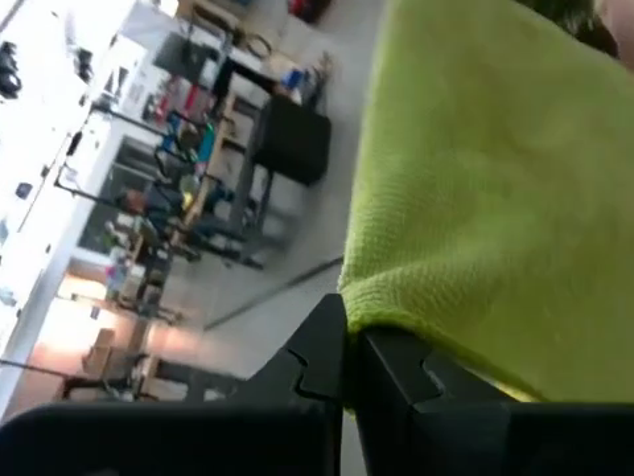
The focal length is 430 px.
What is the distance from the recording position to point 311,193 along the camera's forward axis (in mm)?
3519

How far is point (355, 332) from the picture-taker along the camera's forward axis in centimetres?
8.5

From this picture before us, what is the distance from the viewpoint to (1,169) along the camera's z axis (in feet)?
13.13

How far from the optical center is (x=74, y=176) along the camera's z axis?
4.29 meters

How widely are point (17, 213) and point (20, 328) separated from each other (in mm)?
1102

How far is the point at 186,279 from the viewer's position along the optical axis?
458.6 cm

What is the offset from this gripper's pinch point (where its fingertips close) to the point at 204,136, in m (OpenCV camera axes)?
(-1.057, -0.956, 3.845)

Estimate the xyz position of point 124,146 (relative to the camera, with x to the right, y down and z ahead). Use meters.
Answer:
(-1.990, -0.950, 4.393)

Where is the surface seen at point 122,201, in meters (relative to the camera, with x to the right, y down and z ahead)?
(-2.019, -0.376, 4.394)

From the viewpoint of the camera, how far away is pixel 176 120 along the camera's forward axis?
415.1 cm

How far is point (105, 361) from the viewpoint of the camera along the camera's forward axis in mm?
4015

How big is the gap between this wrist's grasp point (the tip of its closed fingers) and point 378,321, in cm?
2.4

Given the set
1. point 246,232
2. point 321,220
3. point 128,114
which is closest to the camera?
point 321,220

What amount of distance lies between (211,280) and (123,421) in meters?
4.85

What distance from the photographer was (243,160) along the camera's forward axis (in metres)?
3.69

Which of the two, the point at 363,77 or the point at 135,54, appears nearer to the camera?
the point at 363,77

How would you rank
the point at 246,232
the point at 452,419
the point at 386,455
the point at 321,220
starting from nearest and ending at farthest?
the point at 452,419
the point at 386,455
the point at 321,220
the point at 246,232

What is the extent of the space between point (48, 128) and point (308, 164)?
2.73 m

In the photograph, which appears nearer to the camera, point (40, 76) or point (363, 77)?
point (363, 77)

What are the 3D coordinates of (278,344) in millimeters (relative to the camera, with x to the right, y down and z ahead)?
(-283, 767, 3079)

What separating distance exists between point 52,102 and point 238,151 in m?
1.95

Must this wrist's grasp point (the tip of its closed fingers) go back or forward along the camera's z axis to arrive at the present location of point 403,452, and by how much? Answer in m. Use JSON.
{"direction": "back", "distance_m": 0.047}

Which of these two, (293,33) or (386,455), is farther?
(293,33)

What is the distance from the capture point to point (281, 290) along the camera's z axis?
3348mm

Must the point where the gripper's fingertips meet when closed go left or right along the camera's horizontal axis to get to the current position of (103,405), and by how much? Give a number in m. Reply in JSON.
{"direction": "left", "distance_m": 0.026}

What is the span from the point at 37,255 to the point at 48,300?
0.46m

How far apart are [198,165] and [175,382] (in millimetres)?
1896
